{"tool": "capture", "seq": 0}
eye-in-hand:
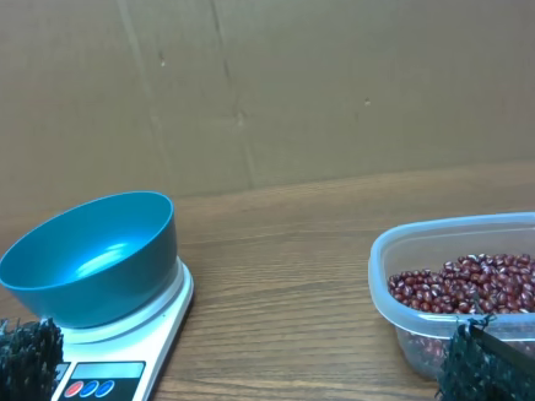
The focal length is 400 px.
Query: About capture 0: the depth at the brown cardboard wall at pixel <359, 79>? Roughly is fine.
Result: ~56 cm
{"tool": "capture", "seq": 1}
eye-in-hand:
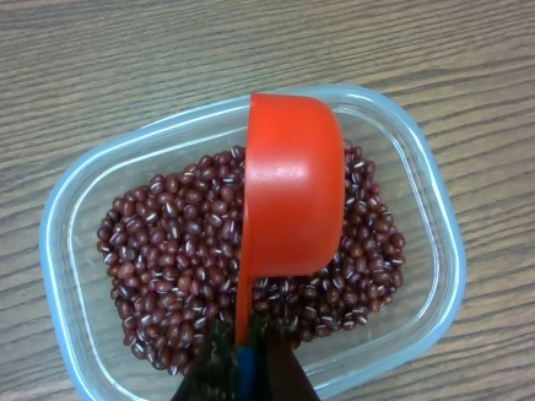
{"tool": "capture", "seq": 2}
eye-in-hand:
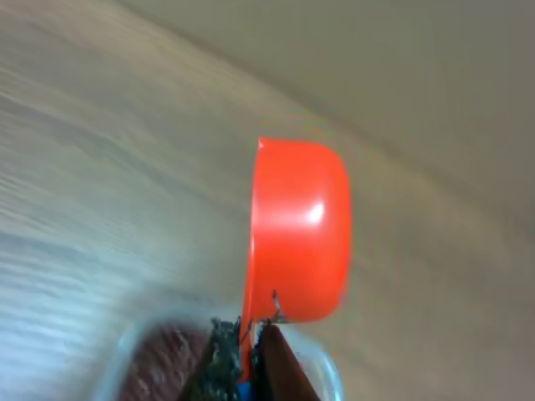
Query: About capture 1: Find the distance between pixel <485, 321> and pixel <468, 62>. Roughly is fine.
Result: ~16 cm
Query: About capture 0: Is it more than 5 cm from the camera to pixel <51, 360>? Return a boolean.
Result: true
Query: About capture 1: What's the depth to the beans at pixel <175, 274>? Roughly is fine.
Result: ~17 cm
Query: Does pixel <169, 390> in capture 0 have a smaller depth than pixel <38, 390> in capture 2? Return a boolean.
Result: false
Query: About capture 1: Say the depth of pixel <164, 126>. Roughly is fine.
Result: ~15 cm
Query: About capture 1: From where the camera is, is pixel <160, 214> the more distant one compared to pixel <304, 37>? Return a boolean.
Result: false
